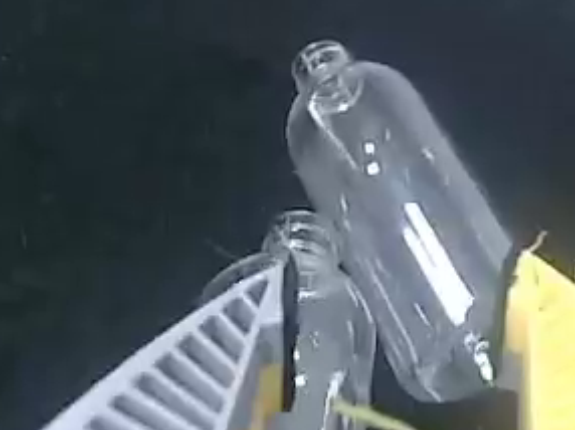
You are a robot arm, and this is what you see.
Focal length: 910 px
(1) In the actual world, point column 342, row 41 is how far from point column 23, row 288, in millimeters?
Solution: 142
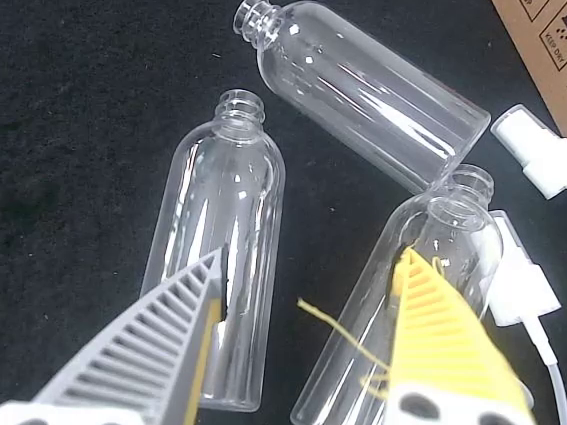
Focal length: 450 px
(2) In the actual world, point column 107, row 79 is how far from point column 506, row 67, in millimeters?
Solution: 203
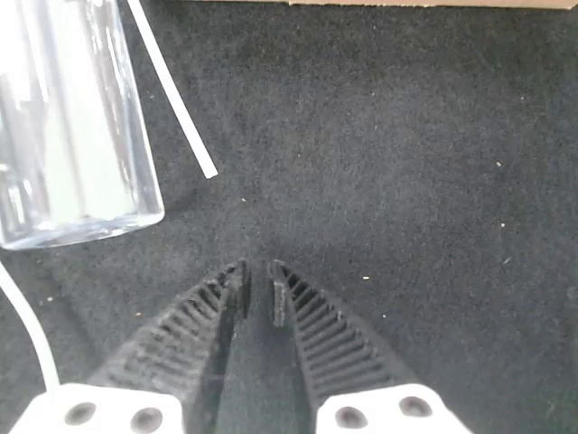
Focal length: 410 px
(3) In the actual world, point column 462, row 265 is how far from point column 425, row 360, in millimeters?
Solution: 37
